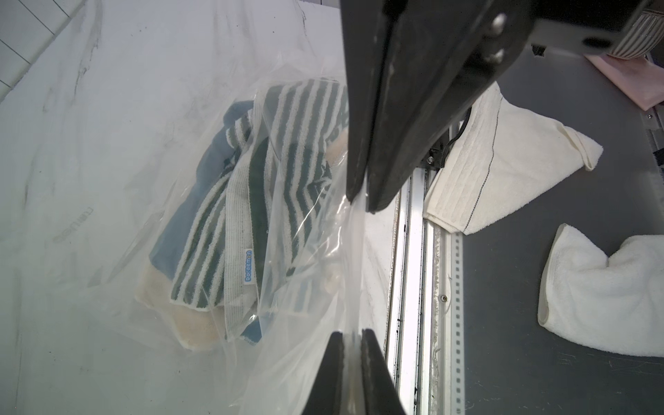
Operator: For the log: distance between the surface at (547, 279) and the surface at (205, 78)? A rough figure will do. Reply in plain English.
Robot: About 26 inches.
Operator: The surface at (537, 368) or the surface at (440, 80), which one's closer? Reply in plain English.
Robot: The surface at (440, 80), I think.
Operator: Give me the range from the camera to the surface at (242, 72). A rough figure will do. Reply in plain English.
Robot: 18 inches.
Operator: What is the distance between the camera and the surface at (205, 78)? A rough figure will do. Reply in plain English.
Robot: Looks like 17 inches.
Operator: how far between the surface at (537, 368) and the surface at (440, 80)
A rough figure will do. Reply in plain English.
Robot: About 17 inches apart.
